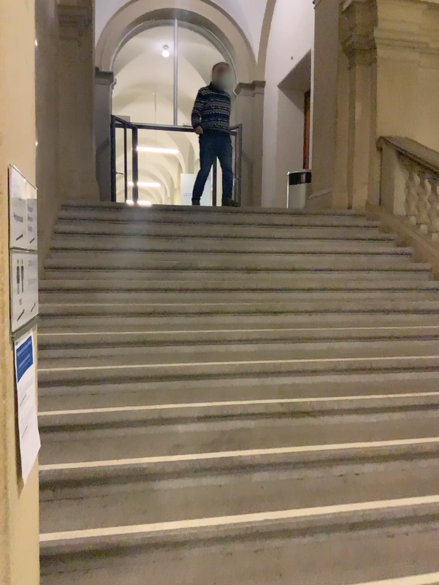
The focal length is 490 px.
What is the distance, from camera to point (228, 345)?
3.33 m

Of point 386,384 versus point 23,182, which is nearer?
point 23,182

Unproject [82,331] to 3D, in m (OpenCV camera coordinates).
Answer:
(-0.92, 0.30, 3.27)

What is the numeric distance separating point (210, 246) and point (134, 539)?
9.66 ft

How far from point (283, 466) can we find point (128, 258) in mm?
2323

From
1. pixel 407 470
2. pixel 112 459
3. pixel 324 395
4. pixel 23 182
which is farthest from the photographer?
pixel 324 395

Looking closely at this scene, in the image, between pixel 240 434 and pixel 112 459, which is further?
pixel 240 434

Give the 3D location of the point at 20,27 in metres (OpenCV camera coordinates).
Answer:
(-0.54, -0.71, 1.33)

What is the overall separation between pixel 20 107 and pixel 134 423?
1825mm

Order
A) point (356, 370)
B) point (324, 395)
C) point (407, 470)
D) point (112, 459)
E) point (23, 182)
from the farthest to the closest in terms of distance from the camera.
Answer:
point (356, 370) > point (324, 395) > point (407, 470) > point (112, 459) > point (23, 182)

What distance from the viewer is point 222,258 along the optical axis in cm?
438

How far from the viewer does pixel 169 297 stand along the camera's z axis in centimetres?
372

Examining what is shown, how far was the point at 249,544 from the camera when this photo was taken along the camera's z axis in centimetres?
212

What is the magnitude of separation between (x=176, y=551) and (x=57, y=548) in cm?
49

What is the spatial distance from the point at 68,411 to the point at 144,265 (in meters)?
1.73

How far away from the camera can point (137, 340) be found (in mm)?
3264

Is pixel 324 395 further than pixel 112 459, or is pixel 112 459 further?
pixel 324 395

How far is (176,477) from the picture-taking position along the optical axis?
239 cm

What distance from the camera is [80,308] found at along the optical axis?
3.47 m

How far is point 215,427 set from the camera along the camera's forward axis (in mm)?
2637

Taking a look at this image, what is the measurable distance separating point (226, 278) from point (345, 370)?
131 cm

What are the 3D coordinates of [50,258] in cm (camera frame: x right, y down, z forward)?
(-139, -23, 400)

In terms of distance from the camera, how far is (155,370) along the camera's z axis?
3.01 meters
